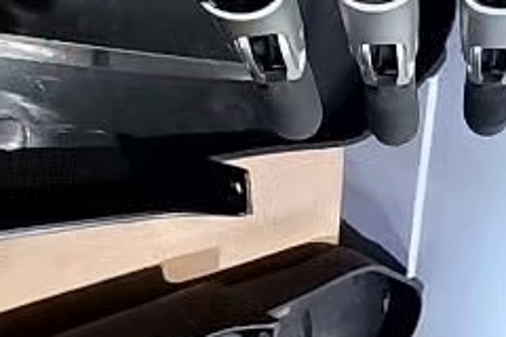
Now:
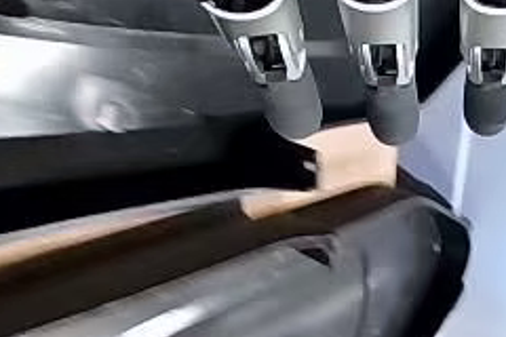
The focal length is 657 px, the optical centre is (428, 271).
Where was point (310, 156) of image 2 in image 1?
[242, 178]
